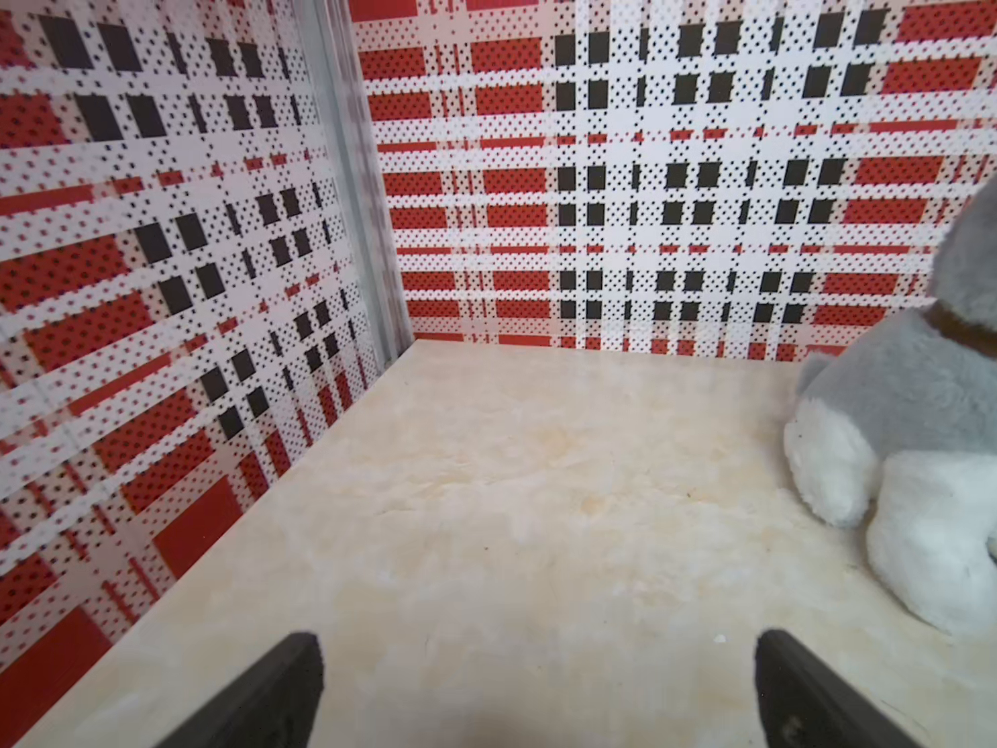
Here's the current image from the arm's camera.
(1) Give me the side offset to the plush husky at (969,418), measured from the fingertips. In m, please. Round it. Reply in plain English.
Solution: The lateral shift required before the jaws line up with the plush husky at (969,418) is 0.21 metres to the right.
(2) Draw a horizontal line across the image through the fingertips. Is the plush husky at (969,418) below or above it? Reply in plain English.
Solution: In the image, the plush husky at (969,418) is above the fingertips.
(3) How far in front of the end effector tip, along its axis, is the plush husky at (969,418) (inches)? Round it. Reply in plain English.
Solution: Along the gripper's pointing direction, the plush husky at (969,418) lies ahead of the fingertips by 5 inches.
